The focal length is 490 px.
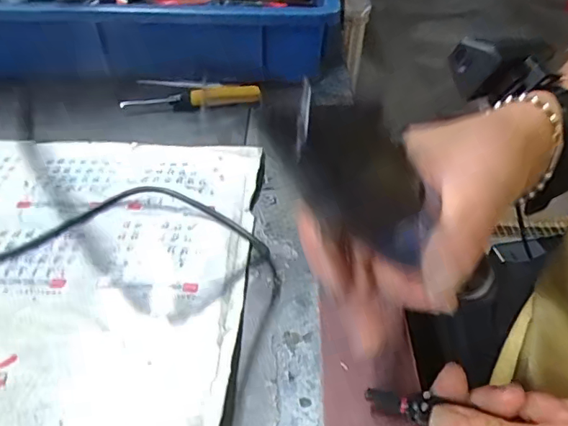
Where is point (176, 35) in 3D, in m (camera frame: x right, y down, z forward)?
(-0.096, -0.158, 0.439)

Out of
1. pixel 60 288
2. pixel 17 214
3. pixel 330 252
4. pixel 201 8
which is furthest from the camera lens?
pixel 201 8

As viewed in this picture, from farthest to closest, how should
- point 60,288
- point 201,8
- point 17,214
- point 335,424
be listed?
point 201,8 > point 17,214 > point 60,288 > point 335,424

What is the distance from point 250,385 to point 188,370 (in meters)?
0.03

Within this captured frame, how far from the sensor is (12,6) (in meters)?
0.43

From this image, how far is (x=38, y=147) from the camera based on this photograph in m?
0.41

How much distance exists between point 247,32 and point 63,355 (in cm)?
30.4

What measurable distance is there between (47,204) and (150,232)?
85 mm

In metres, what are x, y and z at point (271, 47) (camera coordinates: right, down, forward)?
(-0.012, -0.151, 0.451)

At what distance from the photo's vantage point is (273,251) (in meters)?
0.33

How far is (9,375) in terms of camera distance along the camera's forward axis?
0.845 ft

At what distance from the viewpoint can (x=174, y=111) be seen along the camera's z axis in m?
0.45

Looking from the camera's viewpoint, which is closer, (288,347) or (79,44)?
(288,347)

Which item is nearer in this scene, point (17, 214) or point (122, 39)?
point (17, 214)

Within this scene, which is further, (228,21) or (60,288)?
(228,21)

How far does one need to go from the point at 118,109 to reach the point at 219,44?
0.11 m

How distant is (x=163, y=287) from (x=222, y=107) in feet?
0.67

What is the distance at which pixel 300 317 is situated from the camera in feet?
0.94

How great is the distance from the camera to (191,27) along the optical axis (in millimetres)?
432

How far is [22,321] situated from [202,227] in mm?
122

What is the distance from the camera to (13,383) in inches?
10.02

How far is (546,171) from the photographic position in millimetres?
270

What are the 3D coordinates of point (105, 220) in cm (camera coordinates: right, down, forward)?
(-12.5, 0.5, 34.4)
